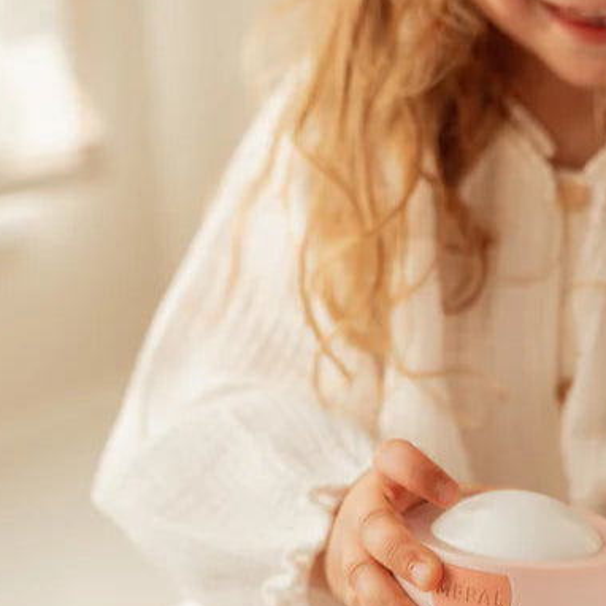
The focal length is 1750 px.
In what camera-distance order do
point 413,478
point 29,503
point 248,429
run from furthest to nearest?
1. point 29,503
2. point 248,429
3. point 413,478

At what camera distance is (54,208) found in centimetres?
171

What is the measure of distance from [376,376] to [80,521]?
0.60 metres

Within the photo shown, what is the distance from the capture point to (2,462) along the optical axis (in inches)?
65.1

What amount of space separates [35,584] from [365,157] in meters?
0.57

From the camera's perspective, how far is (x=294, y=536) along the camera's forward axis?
34.8 inches

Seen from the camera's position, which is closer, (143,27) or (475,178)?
(475,178)

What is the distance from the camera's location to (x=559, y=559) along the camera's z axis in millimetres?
694

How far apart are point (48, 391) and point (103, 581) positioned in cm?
38

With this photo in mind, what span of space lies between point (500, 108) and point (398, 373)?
6.6 inches

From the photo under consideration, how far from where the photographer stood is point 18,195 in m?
1.66

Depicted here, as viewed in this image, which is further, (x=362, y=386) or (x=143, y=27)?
(x=143, y=27)

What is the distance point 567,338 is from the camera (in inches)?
40.1

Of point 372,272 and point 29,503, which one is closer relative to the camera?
point 372,272

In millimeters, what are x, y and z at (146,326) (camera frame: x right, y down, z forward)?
(-165, 25, 1862)

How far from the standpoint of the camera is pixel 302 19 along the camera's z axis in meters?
1.06

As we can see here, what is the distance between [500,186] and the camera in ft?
3.34

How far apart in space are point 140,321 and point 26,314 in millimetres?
175

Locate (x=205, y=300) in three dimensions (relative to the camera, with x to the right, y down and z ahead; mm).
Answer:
(-58, -1, 1051)

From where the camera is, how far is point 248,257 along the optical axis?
1.05m

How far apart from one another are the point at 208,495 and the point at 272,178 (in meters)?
0.21

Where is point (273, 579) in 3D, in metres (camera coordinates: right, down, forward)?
(-0.01, 0.14, 0.88)

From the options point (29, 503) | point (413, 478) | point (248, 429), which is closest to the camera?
point (413, 478)
